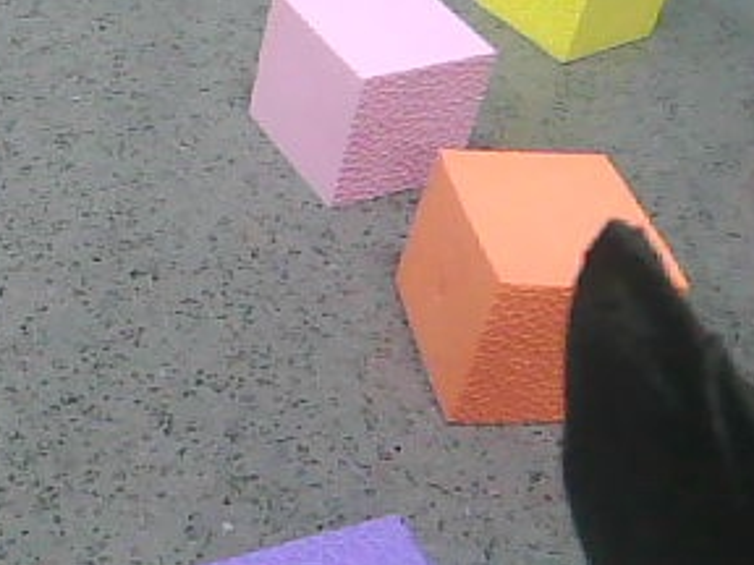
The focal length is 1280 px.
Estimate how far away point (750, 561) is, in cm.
8.2
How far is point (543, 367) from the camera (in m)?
0.378
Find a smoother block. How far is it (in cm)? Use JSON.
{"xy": [506, 226], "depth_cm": 37.7}
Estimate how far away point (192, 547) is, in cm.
34.2
